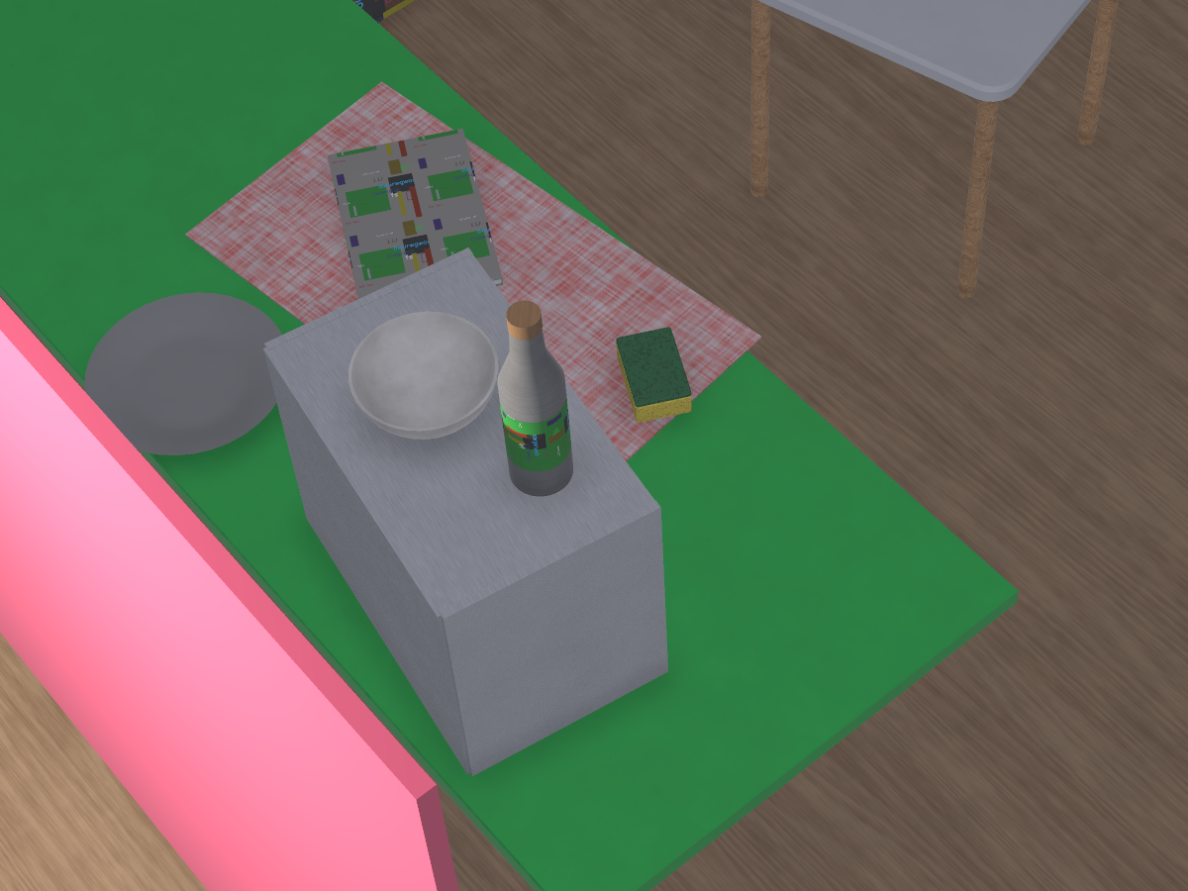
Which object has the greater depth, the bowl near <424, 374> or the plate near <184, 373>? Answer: The plate sits farther back.
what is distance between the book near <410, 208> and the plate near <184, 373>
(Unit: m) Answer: Straight line: 0.33 m.
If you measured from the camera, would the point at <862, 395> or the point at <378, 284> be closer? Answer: The nearer one is the point at <378, 284>.
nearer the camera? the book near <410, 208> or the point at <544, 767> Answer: The nearer one is the point at <544, 767>.
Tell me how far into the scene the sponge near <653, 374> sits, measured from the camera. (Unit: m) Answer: Roughly 2.65 m.
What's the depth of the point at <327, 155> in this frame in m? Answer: The camera is 2.91 m from the point at <327, 155>.
